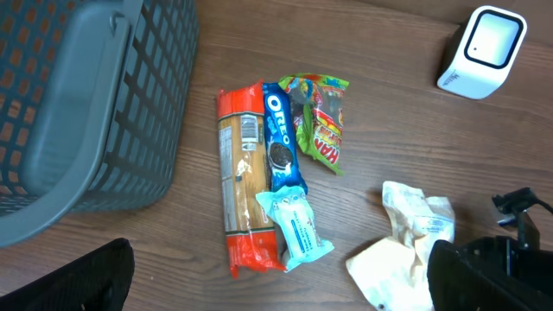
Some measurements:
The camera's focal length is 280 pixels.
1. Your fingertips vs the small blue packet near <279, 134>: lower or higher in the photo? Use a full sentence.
The fingertips are lower in the photo.
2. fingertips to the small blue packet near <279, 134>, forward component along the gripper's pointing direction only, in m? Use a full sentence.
The gripper's remaining advance to be level with the small blue packet near <279, 134> is 0.347 m.
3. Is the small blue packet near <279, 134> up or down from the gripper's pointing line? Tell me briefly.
You'd move down.
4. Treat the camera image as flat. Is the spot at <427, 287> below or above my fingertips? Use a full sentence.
The spot at <427, 287> appears below the fingertips in the camera image.
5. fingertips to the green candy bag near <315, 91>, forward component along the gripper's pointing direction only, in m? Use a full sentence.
The gripper's remaining advance to be level with the green candy bag near <315, 91> is 0.363 m.
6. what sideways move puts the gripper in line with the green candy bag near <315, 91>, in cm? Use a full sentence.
The horizontal offset in the image from the tool tip to the green candy bag near <315, 91> is 5.9 cm right.
